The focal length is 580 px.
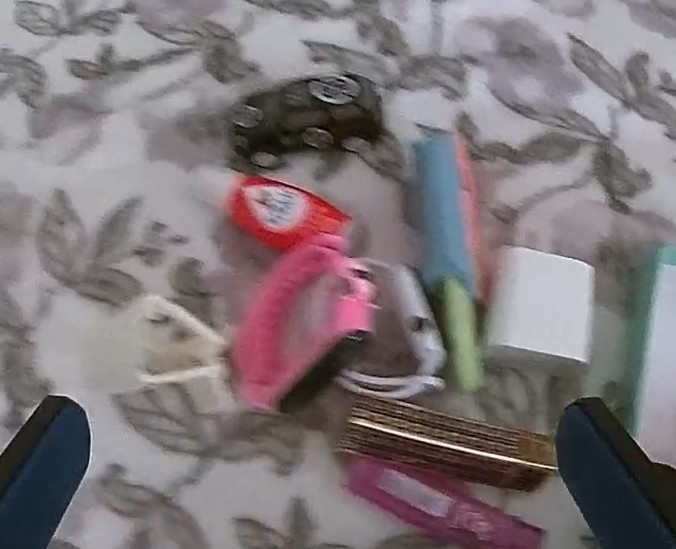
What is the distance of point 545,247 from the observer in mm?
250

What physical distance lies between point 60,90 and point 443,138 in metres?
0.216

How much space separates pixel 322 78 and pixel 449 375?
14.4cm

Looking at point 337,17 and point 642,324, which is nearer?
point 642,324

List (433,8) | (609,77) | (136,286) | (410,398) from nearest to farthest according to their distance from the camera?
(410,398)
(136,286)
(609,77)
(433,8)

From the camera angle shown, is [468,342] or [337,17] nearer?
[468,342]

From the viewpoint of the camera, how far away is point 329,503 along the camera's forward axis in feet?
0.699

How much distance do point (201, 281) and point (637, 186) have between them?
0.214 metres

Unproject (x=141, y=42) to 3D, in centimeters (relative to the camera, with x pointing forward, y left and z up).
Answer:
(30.4, 11.3, 13.4)

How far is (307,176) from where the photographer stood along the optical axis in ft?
0.876

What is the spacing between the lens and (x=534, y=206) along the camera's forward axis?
0.258 metres

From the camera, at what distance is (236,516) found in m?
0.211

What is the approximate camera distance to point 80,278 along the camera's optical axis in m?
0.249

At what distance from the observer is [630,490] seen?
0.082 m

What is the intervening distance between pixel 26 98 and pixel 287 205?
182 mm

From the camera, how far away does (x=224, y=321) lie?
241 millimetres

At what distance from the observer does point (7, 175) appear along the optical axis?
0.886 ft

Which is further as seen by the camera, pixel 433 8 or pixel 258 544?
pixel 433 8

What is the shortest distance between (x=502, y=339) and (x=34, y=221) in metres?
0.223

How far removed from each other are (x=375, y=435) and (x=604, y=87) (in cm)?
22.3

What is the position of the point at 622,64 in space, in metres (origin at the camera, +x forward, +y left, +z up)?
(0.291, -0.165, 0.118)

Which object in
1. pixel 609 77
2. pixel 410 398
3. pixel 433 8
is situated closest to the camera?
pixel 410 398

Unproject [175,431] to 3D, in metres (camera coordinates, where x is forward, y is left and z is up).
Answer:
(0.224, 0.065, -0.064)
